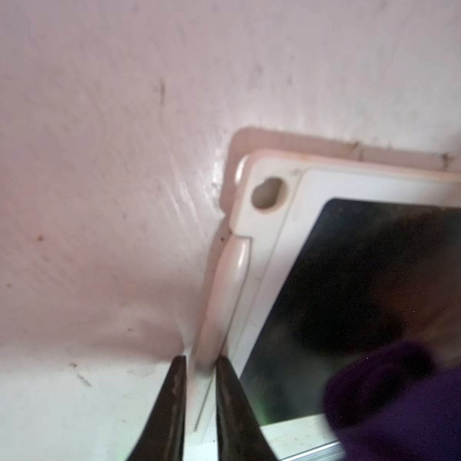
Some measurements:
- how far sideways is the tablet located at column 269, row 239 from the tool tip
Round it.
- Right 2 cm
